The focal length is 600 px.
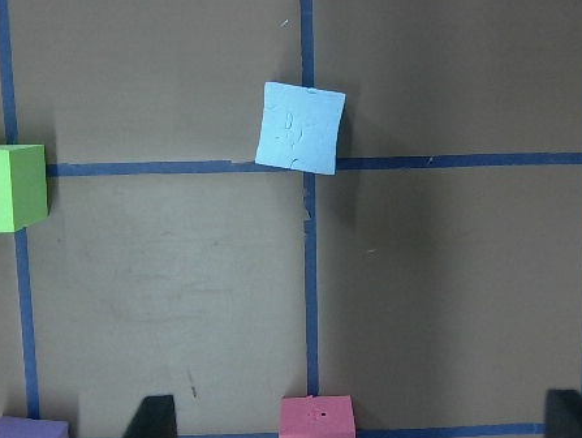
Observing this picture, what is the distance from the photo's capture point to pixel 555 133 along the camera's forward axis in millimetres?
491

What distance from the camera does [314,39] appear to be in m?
0.480

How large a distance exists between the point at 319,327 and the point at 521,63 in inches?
10.89

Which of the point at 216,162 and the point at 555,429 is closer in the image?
the point at 555,429

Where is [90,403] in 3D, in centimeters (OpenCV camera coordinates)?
(-17.3, 15.8, 53.4)

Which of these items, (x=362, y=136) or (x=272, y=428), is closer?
(x=362, y=136)

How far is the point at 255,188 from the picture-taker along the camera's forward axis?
1.644 feet

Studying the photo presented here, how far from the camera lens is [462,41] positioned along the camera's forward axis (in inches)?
18.88

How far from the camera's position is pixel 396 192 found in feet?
1.643

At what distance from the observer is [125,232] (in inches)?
20.01

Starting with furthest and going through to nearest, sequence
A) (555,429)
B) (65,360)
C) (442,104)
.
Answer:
(65,360), (442,104), (555,429)

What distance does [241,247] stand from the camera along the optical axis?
51.0 cm

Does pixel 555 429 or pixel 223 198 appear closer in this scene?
pixel 555 429

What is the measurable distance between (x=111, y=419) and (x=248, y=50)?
33.6 centimetres

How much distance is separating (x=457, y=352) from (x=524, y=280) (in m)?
0.084

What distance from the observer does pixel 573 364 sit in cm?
52.5

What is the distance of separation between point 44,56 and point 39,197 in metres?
0.113

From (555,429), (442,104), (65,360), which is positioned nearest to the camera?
(555,429)

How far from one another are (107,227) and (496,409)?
0.370 meters

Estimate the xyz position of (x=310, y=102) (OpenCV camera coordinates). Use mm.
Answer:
(14, -84, 432)

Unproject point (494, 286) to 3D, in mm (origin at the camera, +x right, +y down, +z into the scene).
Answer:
(173, 57, 514)

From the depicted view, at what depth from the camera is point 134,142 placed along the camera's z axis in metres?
0.495

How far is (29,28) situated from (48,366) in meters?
0.282
